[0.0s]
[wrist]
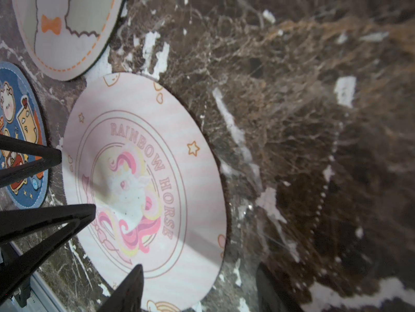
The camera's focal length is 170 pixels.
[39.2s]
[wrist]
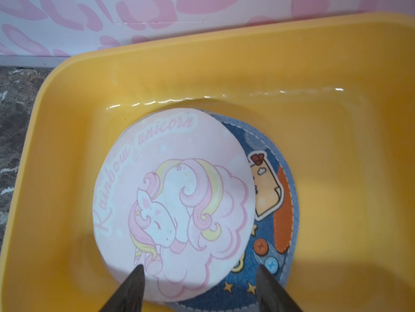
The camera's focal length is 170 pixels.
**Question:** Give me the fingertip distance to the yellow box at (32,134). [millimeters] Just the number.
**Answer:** 194

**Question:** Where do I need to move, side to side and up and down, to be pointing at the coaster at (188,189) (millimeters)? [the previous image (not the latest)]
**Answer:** left: 12 and up: 19

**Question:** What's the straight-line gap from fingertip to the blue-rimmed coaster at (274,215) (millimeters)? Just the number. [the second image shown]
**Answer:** 100

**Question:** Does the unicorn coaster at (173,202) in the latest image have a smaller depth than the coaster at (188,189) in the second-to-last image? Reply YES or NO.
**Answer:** NO

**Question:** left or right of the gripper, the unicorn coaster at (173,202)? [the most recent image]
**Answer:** left

